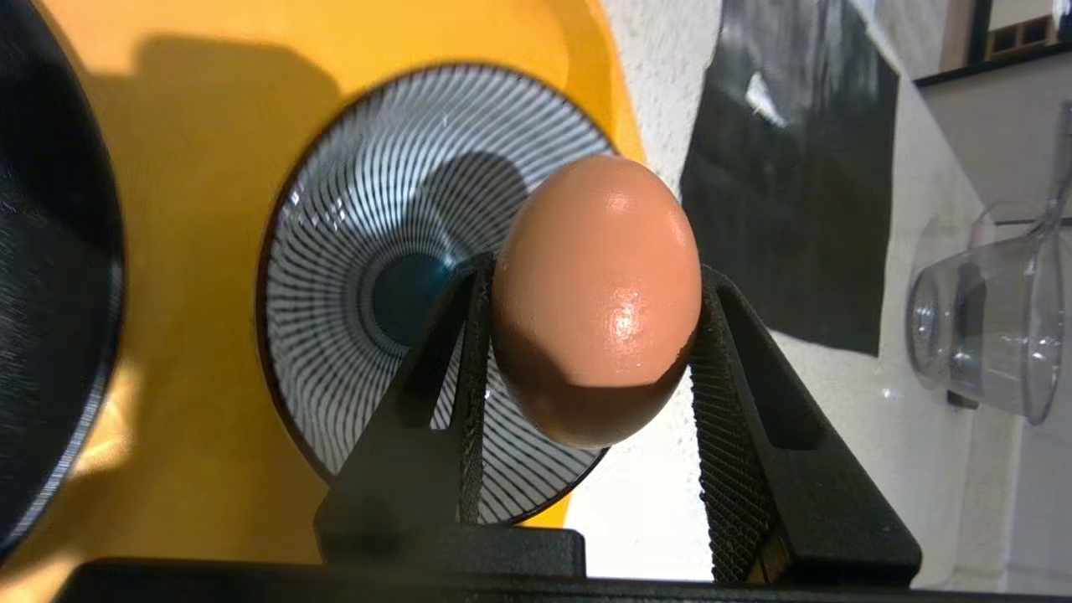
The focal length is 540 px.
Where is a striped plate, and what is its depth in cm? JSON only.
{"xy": [419, 172], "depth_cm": 16.4}
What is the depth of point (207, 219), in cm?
14.0
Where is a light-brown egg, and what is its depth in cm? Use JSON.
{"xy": [597, 269], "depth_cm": 10.0}
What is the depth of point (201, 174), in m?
0.14
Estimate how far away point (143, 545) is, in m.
0.13
